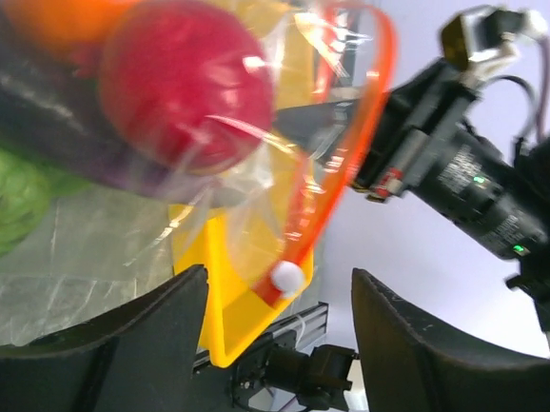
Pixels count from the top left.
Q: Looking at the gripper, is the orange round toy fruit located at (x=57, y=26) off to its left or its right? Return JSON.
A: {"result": "left"}
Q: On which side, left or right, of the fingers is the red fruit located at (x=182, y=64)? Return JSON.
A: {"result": "left"}
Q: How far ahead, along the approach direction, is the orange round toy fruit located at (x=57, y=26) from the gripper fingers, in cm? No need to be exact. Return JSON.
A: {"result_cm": 8}
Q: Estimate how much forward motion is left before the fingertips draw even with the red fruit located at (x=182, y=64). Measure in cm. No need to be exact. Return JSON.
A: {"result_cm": 6}
